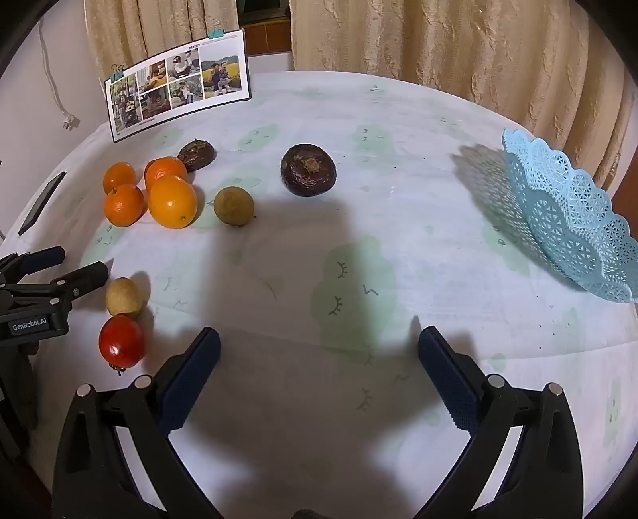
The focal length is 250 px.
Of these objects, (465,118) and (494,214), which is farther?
(465,118)

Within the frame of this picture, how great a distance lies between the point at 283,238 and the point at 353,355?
82mm

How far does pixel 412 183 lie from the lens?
0.185 metres

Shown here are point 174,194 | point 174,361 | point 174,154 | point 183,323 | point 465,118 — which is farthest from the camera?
point 465,118

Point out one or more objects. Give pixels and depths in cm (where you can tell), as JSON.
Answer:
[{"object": "round table", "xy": [399, 120], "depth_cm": 27.0}, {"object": "light blue lace basket", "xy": [570, 216]}, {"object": "tomato", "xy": [122, 341], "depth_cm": 9.1}]

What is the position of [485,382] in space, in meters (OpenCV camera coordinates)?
(0.057, 0.040, 0.060)

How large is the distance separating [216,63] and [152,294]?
0.401 metres

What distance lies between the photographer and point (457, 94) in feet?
1.585

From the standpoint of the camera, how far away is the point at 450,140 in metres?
0.243

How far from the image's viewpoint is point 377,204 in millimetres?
169

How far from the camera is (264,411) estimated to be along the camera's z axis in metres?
0.095

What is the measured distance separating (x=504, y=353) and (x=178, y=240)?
0.222 meters

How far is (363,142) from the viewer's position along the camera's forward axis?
228 millimetres

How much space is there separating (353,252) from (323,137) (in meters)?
0.155

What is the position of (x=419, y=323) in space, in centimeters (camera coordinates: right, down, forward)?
(5.4, 3.2, 11.7)

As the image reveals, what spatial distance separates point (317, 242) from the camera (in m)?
0.150

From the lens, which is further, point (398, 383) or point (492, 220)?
point (492, 220)

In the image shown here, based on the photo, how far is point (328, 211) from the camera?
16.6cm
